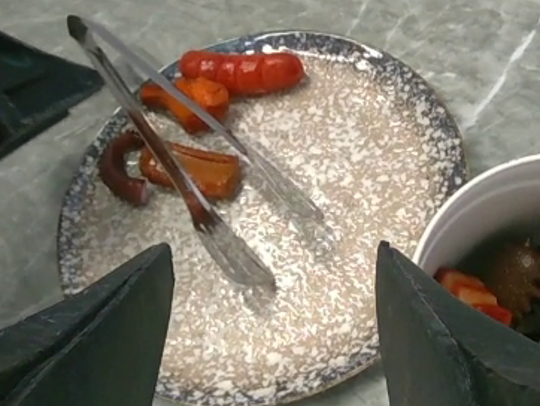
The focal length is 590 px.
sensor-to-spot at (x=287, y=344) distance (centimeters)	34.5
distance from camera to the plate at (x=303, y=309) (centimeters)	35.2
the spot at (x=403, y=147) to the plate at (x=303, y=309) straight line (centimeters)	12.4
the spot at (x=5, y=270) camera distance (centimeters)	43.6
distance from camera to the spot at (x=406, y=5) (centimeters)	44.7
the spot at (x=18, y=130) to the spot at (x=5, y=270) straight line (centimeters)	15.2
